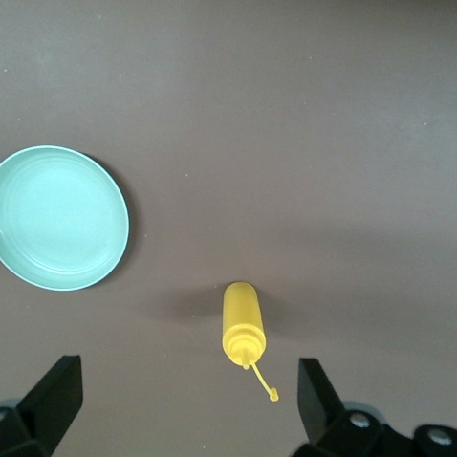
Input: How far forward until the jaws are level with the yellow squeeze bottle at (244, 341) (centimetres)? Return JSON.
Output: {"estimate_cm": 21.7}
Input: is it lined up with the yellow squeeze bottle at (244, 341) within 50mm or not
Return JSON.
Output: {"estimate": false}
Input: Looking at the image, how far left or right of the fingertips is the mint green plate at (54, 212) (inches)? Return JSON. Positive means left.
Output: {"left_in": 8.3}
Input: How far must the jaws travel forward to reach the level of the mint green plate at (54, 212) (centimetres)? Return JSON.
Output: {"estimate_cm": 35.5}
